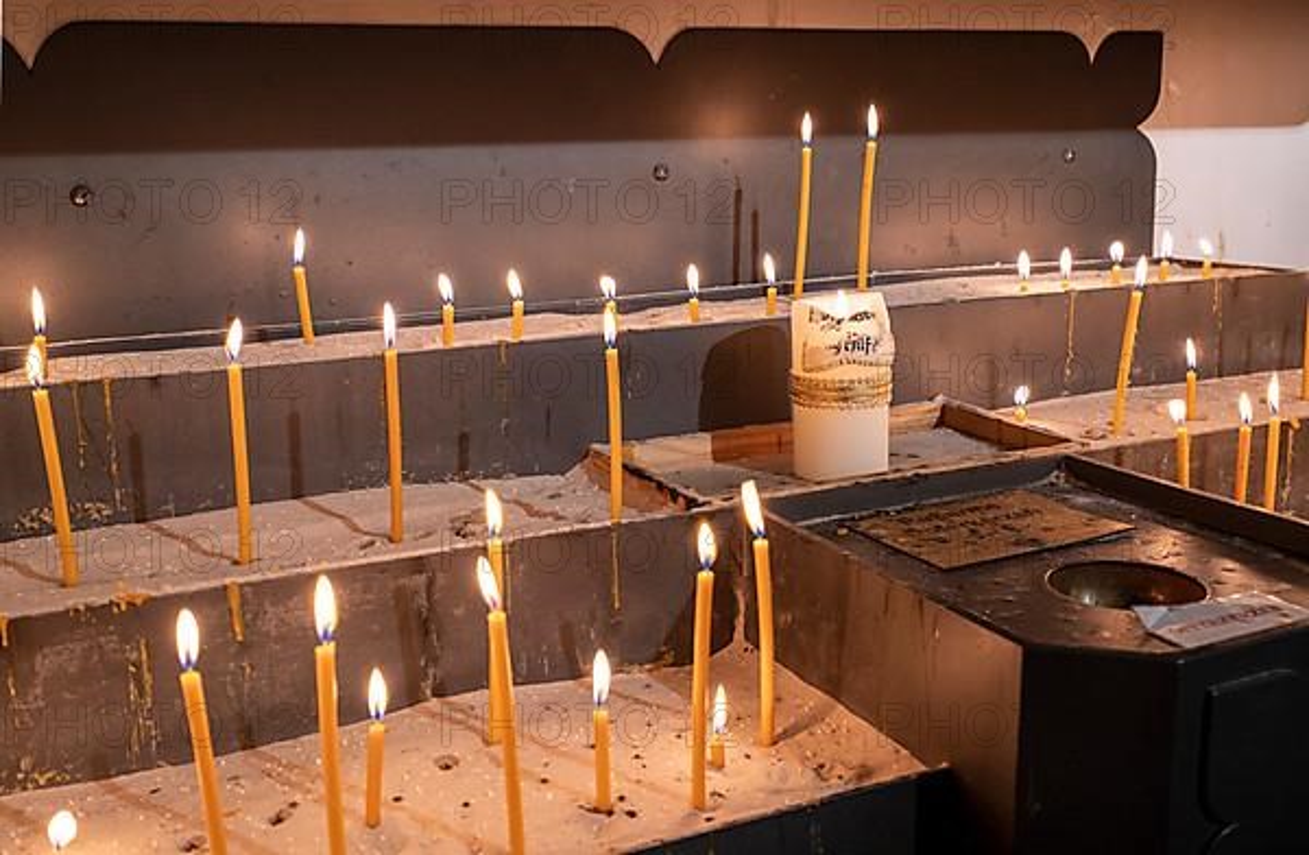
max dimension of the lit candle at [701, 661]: 17 centimeters
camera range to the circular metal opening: 134 centimeters
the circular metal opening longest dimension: 10 centimeters
